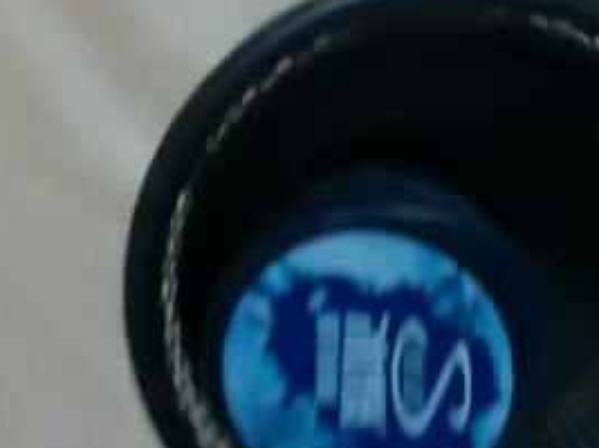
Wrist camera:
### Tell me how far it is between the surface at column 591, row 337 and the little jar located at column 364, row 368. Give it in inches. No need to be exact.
4 in.

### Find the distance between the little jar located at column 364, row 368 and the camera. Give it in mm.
184 mm.

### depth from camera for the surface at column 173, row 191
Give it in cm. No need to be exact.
19 cm.

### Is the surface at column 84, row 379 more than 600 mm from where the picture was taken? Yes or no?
No.

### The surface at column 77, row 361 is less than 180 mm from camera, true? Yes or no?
No.

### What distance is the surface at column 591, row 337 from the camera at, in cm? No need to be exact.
26 cm.

